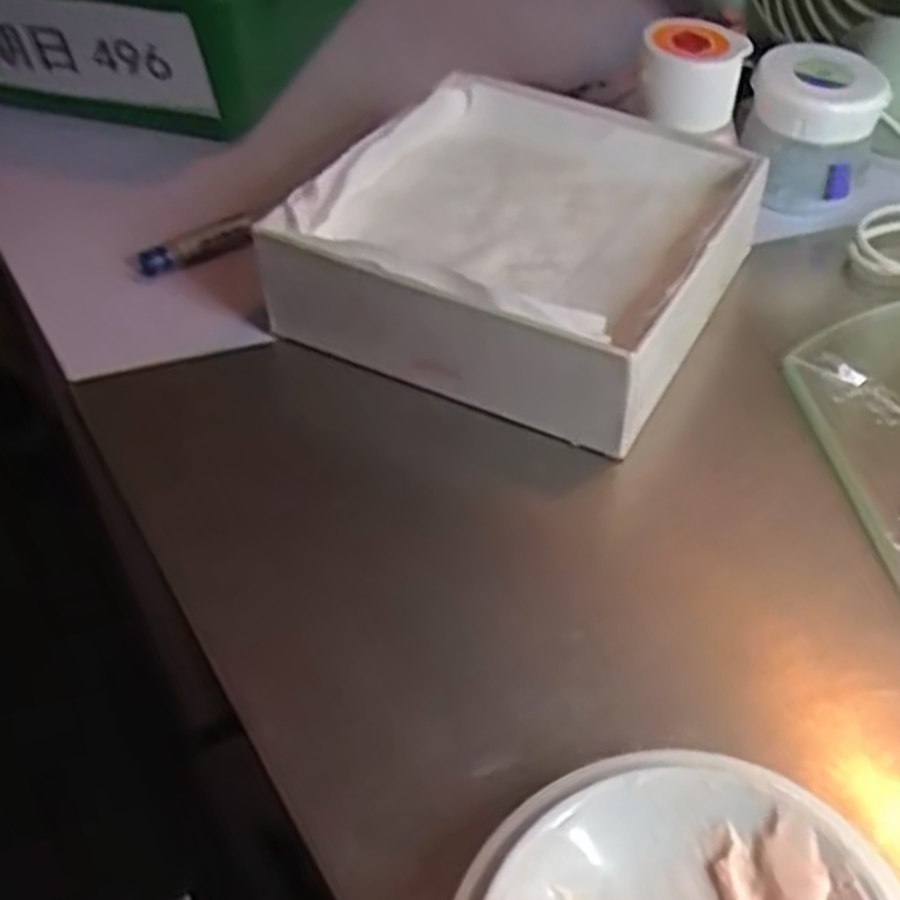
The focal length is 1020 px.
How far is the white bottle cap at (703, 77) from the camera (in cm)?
37.3
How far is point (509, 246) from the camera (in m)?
0.320
